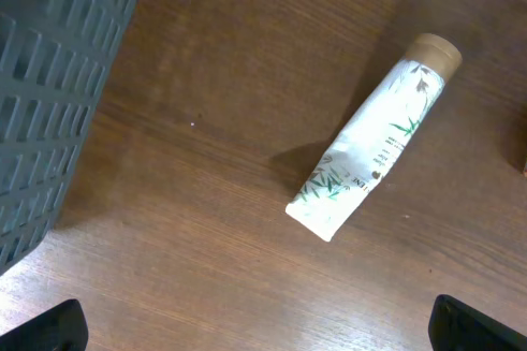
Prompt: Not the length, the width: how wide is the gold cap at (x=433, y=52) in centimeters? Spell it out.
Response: three centimetres

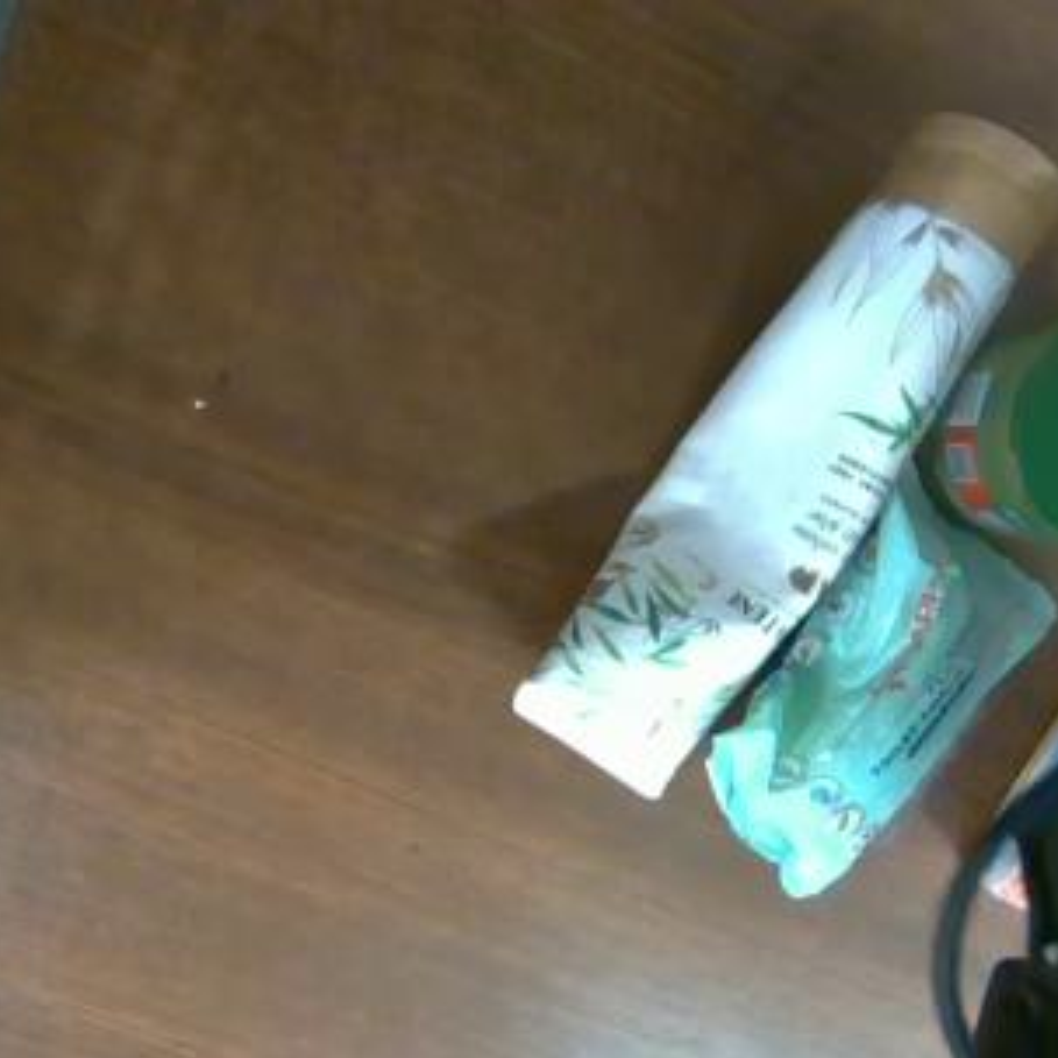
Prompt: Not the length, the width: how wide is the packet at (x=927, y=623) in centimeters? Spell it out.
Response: six centimetres

